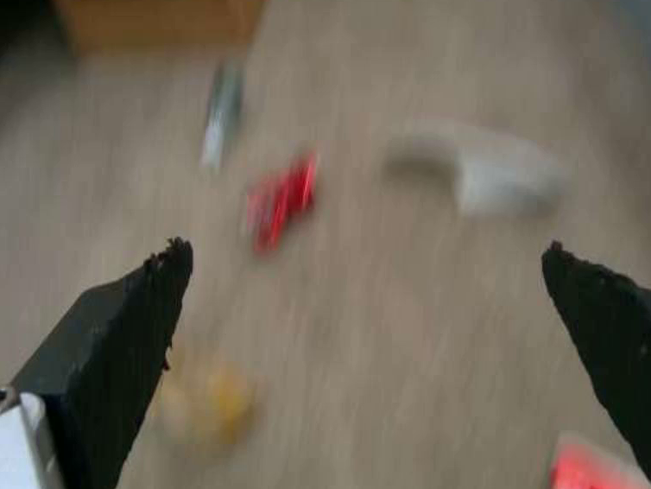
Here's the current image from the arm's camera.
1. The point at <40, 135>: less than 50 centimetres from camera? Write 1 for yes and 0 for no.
0
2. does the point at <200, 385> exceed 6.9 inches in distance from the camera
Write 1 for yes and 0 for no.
1
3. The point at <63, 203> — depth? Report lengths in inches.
About 27.4 inches.
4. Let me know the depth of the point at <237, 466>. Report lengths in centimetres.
I'd estimate 40.6 centimetres.
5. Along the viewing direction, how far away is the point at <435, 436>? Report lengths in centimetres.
Roughly 39.7 centimetres from the viewpoint.
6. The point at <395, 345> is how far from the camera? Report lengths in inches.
That's 18.3 inches.
